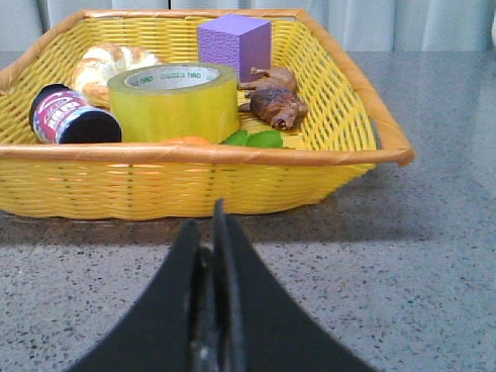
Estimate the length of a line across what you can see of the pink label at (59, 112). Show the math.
True size ≈ 4.4 cm
Edge pixels: (36, 134), (79, 94)
Size in pixels = √((79 − 36)² + (134 − 94)²) = 59 px
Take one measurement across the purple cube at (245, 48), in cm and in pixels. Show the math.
True size ≈ 8.1 cm
Edge pixels: (198, 47), (271, 49)
Size in pixels = √((271 − 198)² + (49 − 47)²) = 73 px
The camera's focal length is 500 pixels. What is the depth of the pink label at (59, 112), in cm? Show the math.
Distance from the camera = focal length × true size / size in pixels = 500 × 4.4 / 59 = 37.3 cm
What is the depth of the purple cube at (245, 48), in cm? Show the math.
Distance from the camera = focal length × true size / size in pixels = 500 × 8.1 / 73 = 55.5 cm
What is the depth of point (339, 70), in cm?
40.5
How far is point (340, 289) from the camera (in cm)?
25.6
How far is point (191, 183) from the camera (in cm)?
27.9
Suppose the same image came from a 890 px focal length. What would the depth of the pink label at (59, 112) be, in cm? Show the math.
Distance from the camera = focal length × true size / size in pixels = 890 × 4.4 / 59 = 66.4 cm
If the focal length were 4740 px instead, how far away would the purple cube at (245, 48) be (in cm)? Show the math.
Distance from the camera = focal length × true size / size in pixels = 4740 × 8.1 / 73 = 525.9 cm
